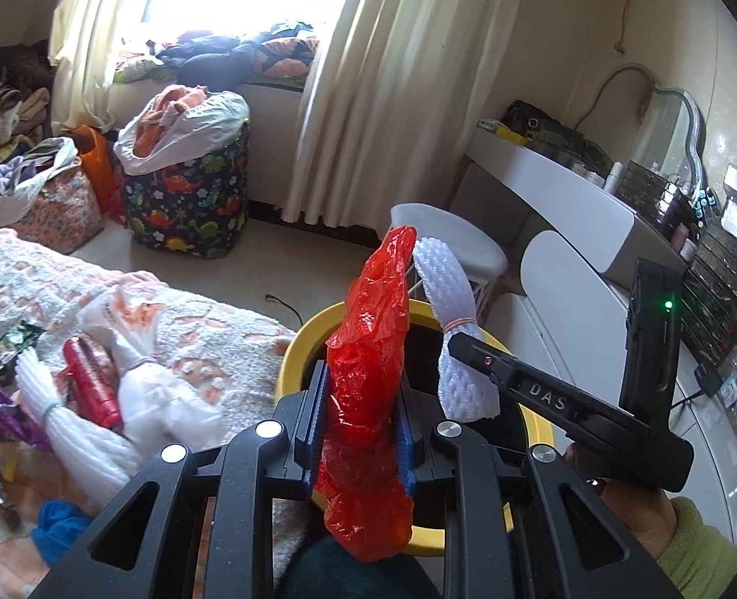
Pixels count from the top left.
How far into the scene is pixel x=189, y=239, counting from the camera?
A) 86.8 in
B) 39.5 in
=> B
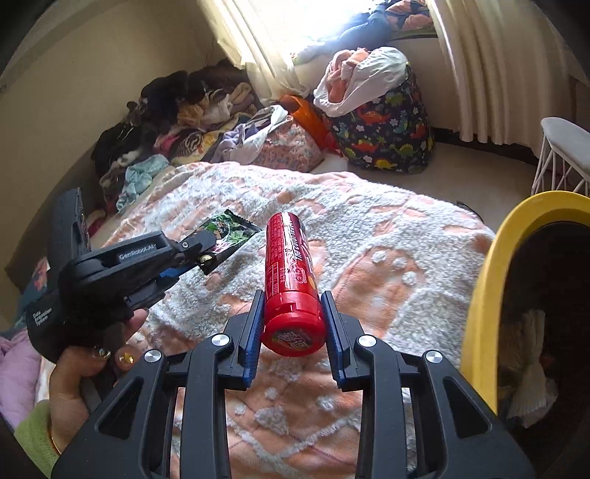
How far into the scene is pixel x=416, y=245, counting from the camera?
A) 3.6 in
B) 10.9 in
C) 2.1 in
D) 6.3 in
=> D
